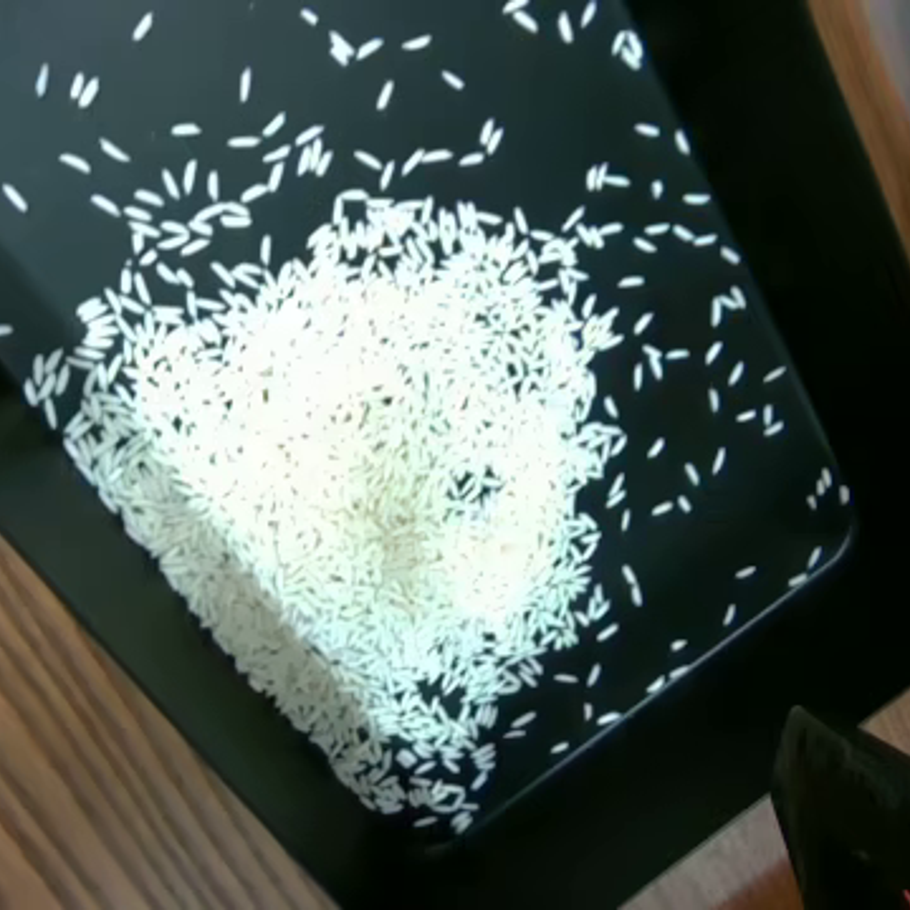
1. Lateral shift needed to align the end effector with the black tray at x=830, y=653 in cm? Roughly is fine. Answer in a sentence.
Measured left/right from the fingertips, the black tray at x=830, y=653 sits 12 cm to the right.
2. Forward gap along the gripper's axis between gripper tips and the black tray at x=830, y=653 in cm? Roughly is fine. Answer in a sentence.
The axial distance from the jaws to the black tray at x=830, y=653 is 11 cm.
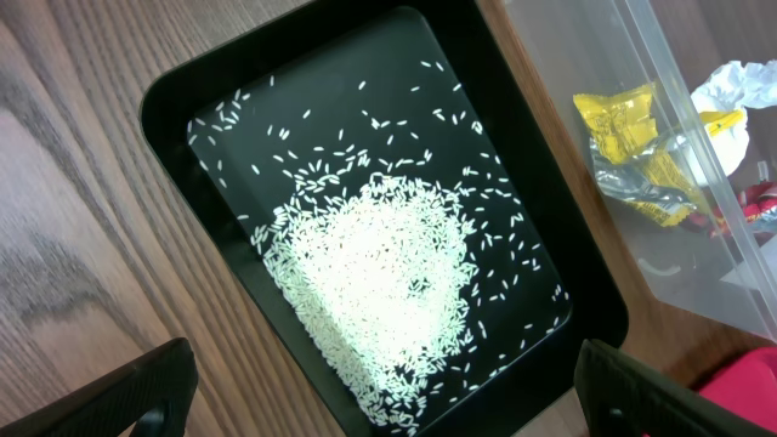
3. Lateral shift needed to align the end effector with the black tray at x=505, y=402 in cm? Roughly is fine. Answer in a sentence.
Measured left/right from the fingertips, the black tray sits 8 cm to the right.
4. Forward gap along the gripper's axis between gripper tips and the black tray in cm? Roughly is fine. Answer in a sentence.
The axial distance from the jaws to the black tray is 11 cm.
